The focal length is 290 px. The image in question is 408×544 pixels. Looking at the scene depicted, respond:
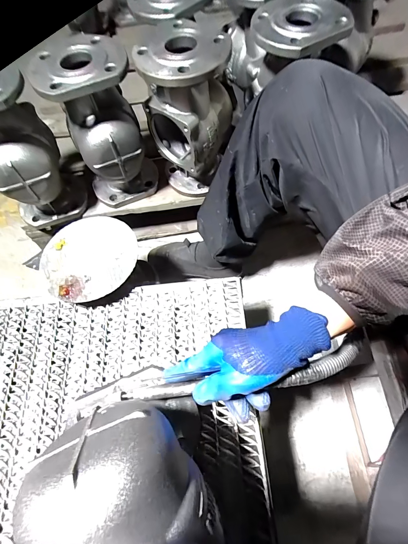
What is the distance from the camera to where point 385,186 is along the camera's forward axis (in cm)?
31.8

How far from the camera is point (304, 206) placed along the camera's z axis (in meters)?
0.395

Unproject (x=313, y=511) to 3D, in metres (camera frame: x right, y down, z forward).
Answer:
(0.191, 0.416, 0.498)

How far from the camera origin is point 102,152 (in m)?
0.517

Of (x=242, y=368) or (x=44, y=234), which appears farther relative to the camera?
(x=44, y=234)

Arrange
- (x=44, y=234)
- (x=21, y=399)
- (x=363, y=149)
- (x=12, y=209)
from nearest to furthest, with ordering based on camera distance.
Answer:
(x=363, y=149)
(x=21, y=399)
(x=44, y=234)
(x=12, y=209)

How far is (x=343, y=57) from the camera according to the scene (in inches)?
22.89

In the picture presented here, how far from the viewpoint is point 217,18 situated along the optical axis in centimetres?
101.3

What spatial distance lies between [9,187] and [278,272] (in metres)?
0.594

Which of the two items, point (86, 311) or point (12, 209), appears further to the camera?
point (12, 209)

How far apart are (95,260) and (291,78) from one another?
0.382m

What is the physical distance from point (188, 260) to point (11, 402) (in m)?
0.419

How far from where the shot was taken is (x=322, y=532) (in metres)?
0.480

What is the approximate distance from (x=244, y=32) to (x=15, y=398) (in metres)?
0.799

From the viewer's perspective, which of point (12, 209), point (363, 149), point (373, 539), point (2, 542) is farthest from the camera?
point (12, 209)

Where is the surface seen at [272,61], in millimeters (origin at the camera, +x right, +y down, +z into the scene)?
(122, -375, 510)

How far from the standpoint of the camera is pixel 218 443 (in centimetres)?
39.2

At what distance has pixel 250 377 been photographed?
0.282 m

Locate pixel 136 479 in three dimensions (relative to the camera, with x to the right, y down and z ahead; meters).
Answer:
(-0.044, 0.134, 0.186)

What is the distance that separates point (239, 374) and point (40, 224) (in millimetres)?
578

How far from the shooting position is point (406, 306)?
0.277 metres

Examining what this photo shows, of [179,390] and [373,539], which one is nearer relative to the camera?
[373,539]

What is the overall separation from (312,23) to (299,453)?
0.745 meters
